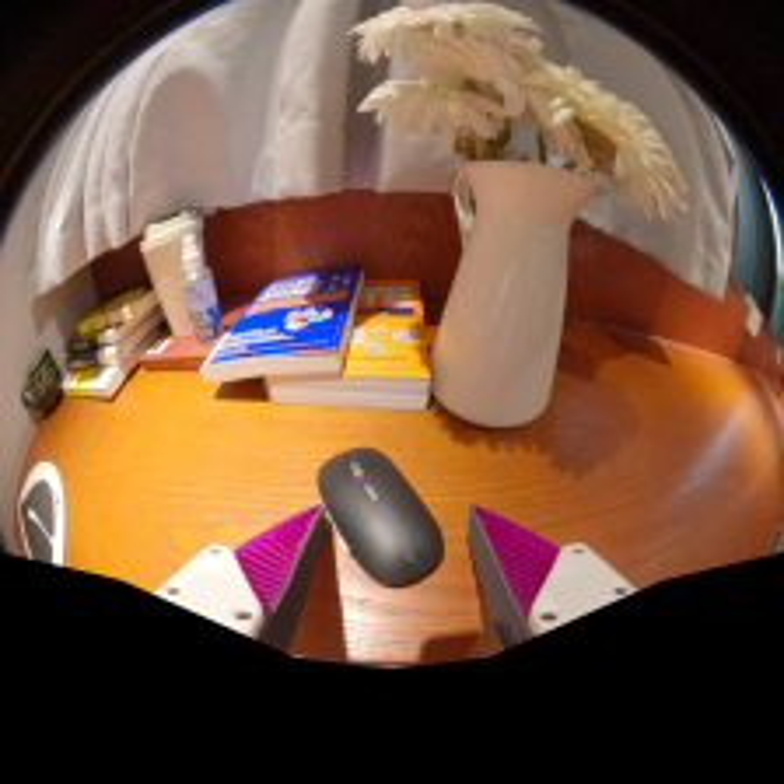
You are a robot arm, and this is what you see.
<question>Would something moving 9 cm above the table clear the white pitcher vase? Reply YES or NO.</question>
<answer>NO</answer>
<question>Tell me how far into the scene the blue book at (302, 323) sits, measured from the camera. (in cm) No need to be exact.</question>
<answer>29</answer>
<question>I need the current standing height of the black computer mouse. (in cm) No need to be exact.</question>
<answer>3</answer>
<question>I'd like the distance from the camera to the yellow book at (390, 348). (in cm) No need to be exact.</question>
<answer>29</answer>
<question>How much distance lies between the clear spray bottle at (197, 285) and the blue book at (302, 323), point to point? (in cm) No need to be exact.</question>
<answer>14</answer>
